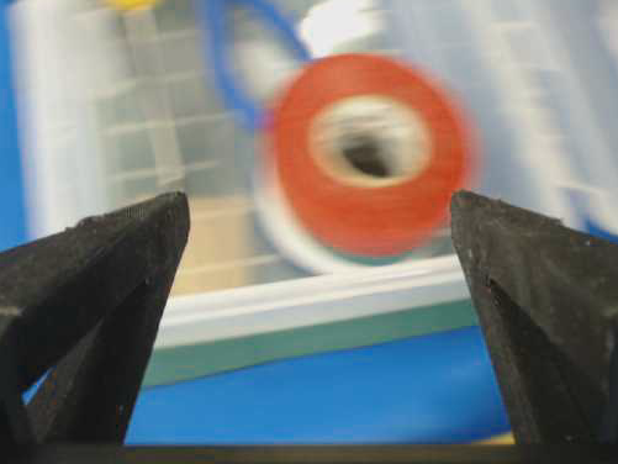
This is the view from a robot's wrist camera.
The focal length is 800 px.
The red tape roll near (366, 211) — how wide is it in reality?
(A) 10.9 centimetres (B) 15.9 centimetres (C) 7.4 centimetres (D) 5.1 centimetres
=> C
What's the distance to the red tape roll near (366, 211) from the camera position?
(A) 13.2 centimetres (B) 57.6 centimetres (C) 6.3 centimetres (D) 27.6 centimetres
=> D
